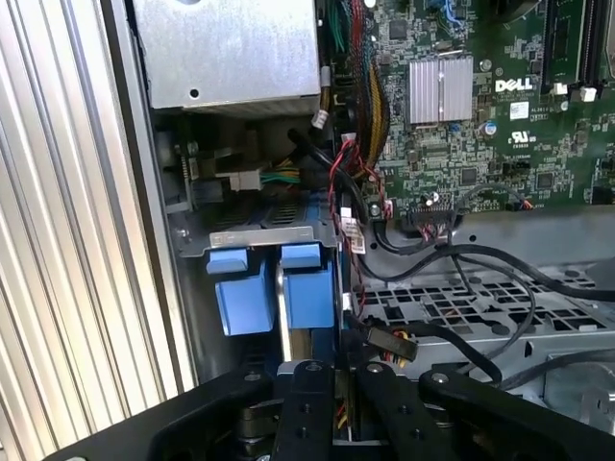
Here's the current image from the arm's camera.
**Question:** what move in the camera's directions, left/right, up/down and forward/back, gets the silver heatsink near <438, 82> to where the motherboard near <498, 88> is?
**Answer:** right 0.046 meters, down 0.002 meters, forward 0.006 meters

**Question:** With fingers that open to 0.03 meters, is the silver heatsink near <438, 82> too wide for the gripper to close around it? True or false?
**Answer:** true

